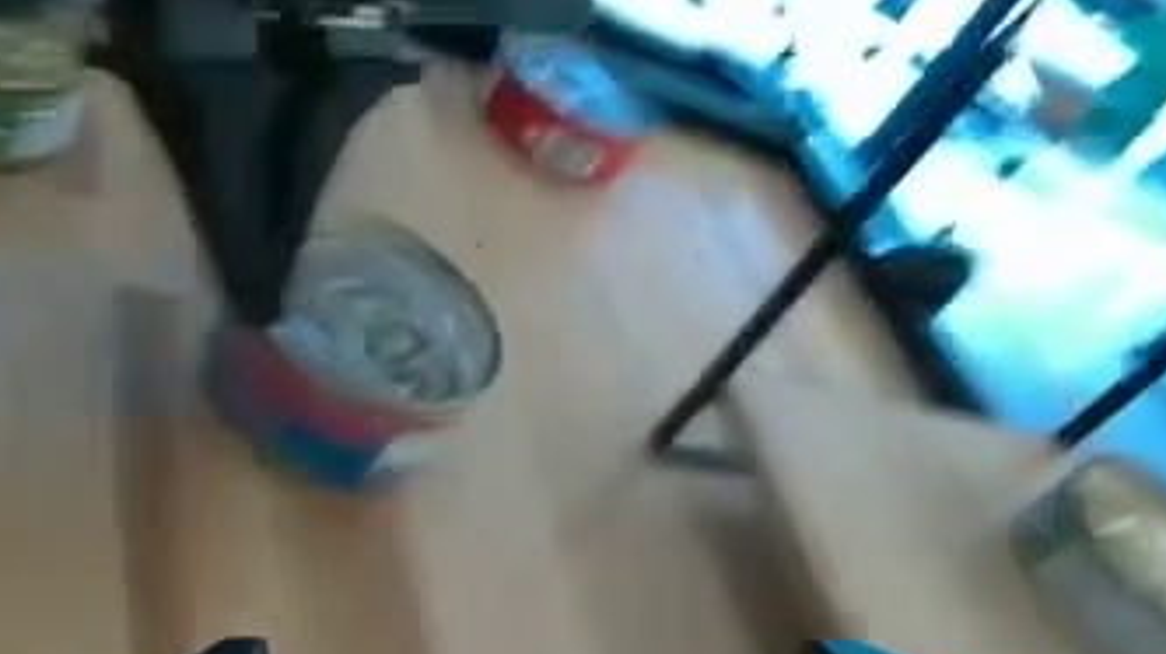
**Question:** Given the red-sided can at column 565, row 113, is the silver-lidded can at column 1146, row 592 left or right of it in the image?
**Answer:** Right

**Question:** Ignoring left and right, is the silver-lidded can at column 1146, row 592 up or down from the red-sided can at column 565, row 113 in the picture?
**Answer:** Down

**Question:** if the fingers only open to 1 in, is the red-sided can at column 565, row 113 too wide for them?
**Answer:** Yes

